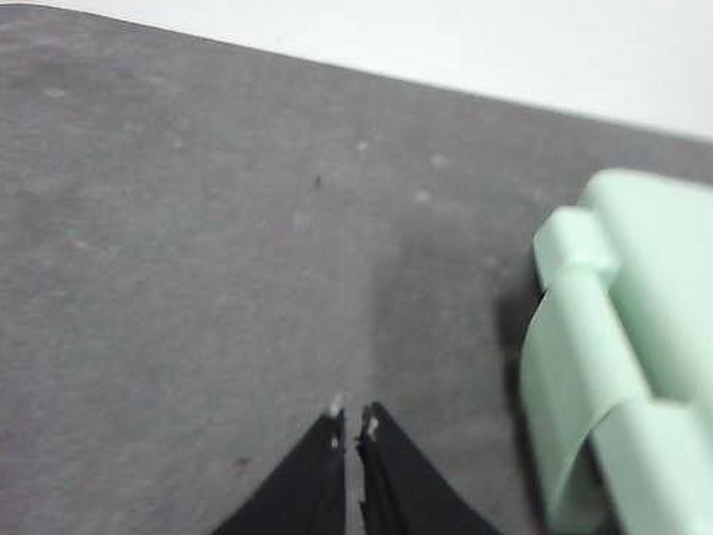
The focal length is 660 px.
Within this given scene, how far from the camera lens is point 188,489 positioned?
24.2 cm

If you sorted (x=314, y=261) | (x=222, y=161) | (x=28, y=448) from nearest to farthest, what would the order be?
(x=28, y=448)
(x=314, y=261)
(x=222, y=161)

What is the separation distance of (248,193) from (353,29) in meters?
0.315

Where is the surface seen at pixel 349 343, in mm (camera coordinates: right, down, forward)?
(-4, 38, 328)

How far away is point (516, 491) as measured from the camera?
271mm

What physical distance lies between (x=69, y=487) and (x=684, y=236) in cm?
26.5

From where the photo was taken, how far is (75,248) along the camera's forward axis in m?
0.347

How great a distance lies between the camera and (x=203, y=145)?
478 millimetres

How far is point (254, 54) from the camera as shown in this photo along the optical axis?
67.2 cm

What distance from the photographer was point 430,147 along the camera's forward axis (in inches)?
21.90

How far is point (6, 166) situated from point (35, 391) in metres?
0.191

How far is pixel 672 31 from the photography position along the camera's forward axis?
0.660 metres

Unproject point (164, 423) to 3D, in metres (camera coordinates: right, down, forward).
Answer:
(-0.077, 0.062, 0.264)

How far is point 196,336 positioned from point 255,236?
3.81 inches

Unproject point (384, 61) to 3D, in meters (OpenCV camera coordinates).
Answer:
(0.029, -0.214, 0.688)

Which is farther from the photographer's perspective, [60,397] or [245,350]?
[245,350]

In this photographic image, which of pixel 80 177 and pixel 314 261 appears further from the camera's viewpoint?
pixel 80 177

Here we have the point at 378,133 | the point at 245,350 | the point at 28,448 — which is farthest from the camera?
the point at 378,133

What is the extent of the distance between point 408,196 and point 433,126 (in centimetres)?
15.1

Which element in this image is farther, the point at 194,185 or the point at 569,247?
the point at 194,185

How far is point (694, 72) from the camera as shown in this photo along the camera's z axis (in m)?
0.683

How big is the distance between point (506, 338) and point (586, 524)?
0.124 metres

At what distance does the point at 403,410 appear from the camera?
0.296 m
